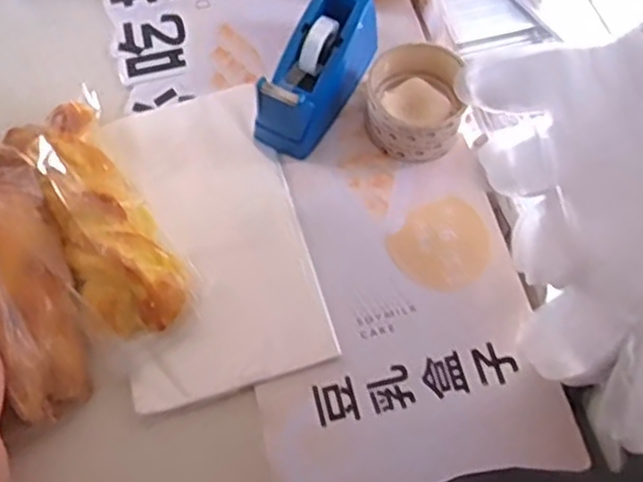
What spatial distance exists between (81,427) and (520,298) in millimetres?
334

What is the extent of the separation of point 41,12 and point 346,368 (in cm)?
44.2

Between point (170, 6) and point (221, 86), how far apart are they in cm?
10.3

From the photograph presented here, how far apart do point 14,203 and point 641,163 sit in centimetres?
42.0

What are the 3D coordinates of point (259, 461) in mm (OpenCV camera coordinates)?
(-44, 154, 492)

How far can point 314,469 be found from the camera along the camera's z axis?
48.9 centimetres

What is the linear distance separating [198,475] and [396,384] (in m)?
0.153

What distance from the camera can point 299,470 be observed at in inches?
19.25

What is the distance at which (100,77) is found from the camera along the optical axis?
23.84 inches

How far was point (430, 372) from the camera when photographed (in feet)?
1.686

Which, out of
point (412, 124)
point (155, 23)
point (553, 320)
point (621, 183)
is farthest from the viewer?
point (155, 23)

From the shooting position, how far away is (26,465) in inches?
18.54

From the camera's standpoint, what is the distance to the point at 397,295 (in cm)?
53.5

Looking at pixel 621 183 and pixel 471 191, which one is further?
pixel 471 191

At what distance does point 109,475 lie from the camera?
481 millimetres

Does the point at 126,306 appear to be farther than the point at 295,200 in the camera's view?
No

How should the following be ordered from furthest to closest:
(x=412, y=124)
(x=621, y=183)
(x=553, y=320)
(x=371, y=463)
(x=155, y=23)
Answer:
(x=155, y=23), (x=412, y=124), (x=371, y=463), (x=553, y=320), (x=621, y=183)

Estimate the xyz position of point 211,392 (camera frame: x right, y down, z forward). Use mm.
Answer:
(-81, 110, 507)

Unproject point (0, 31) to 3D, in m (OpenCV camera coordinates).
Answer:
(-0.307, -0.200, 0.641)

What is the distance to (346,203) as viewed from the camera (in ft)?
1.839

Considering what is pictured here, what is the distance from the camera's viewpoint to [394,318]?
0.528 meters

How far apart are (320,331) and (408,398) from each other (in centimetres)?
7.9

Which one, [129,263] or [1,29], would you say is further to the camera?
[1,29]
